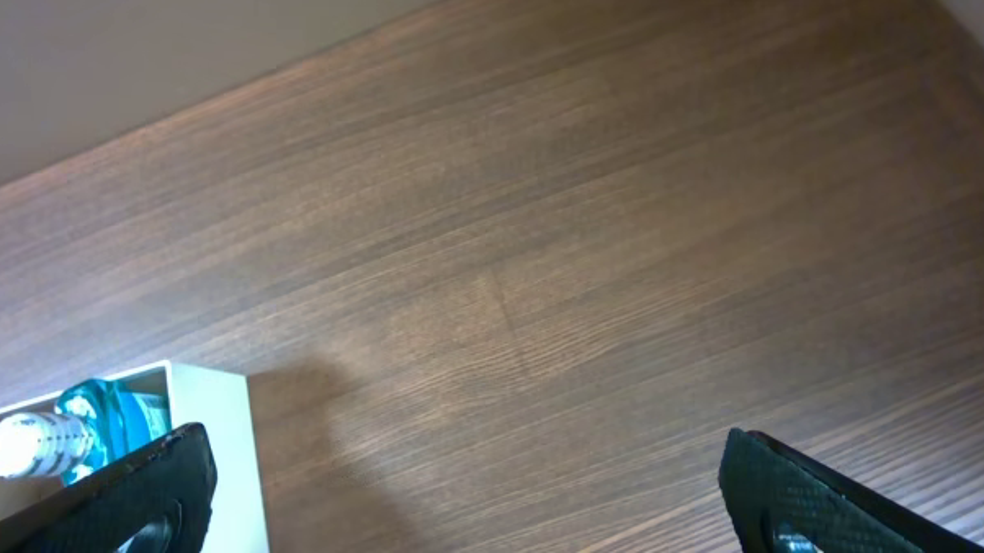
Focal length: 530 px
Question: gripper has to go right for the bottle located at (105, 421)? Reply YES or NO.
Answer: NO.

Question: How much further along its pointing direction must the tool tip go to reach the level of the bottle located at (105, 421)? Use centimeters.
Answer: Approx. 16.7 cm.

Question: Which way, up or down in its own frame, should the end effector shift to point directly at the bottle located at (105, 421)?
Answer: Down.

